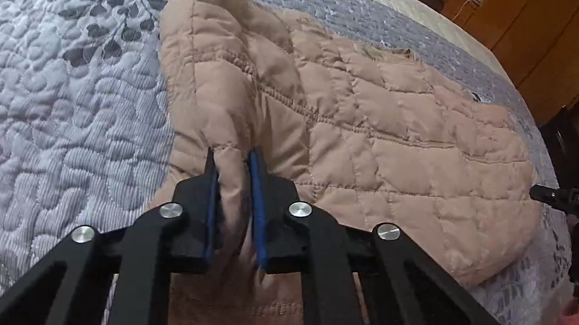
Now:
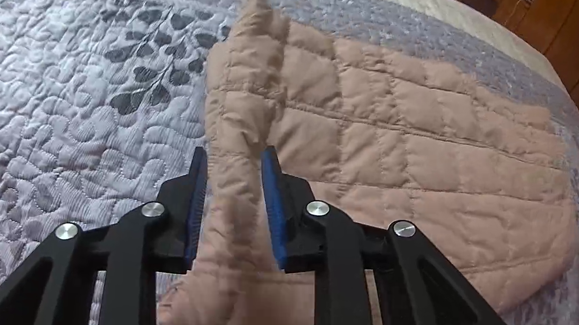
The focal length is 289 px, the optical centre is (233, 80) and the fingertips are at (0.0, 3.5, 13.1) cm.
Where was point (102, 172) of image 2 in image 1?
[53, 122]
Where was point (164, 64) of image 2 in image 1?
[116, 23]
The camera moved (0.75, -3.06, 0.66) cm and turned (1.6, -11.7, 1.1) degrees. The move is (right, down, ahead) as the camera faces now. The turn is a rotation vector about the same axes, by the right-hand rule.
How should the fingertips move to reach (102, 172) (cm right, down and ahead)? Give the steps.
In image 1: (53, 122)
Lens distortion: too large to triangulate
Estimated depth: about 18.8 cm
Right of the camera: about -9.6 cm
Down from the camera: about 6.7 cm
From the fingertips = (right, down, depth) - fingertips = (-9.6, 6.7, 18.8) - (0.0, 3.5, 13.1) = (-9.6, 3.2, 5.7) cm
Is that point where the fingertips would close? no
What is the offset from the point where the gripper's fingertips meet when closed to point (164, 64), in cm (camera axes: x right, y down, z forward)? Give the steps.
In image 1: (116, 23)
Lens distortion: too large to triangulate
Estimated depth: about 26.9 cm
Right of the camera: about -6.6 cm
Down from the camera: about -1.5 cm
From the fingertips = (right, down, depth) - fingertips = (-6.6, -1.5, 26.9) - (0.0, 3.5, 13.1) = (-6.6, -5.0, 13.8) cm
Is that point where the fingertips would close? no
